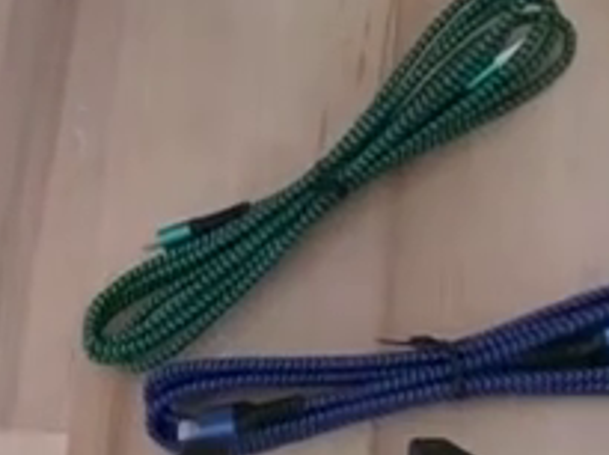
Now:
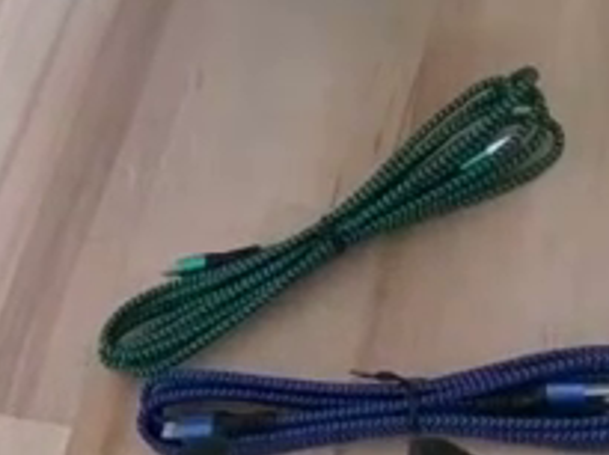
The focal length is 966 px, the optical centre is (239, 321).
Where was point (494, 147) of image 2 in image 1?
[503, 58]
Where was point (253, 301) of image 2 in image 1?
[254, 270]
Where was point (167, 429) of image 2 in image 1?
[183, 429]
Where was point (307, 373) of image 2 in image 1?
[329, 347]
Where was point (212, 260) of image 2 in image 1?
[197, 226]
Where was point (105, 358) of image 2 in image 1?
[93, 353]
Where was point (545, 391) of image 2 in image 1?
[602, 336]
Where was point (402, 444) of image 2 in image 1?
[446, 411]
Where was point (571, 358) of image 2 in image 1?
out of view
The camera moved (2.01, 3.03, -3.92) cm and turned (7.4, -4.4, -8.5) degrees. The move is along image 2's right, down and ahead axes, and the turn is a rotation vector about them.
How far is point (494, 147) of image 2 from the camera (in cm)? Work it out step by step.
Same point in image 1: (503, 58)
Lens distortion: small
Without the rotation = (503, 58) rotated by (-7.4, 4.4, 8.5) degrees = (604, 230)
Parallax in x = 604 - 494 = 110 px
Pixels from centre = 604 - 239 = 365 px
Depth = (focal length * move right - pixels from centre * move ahead) / parallax = (966 * 2.01 - 365 * (-3.92)) / 110 = (1941.66 - (-1430.8)) / 110 = 3372.46 / 110 = 30.7 cm
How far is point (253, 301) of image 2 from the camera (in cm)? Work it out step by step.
Same point in image 1: (254, 270)
Lens distortion: small
Without the rotation = (254, 270) rotated by (-7.4, 4.4, 8.5) degrees = (327, 403)
Parallax in y = 403 - 301 = 102 px
Pixels from centre = 403 - 321 = 82 px
Depth = (focal length * move down - pixels from centre * move ahead) / parallax = (966 * 3.03 - 82 * (-3.92)) / 102 = (2926.98 - (-321.44)) / 102 = 3248.42 / 102 = 31.8 cm
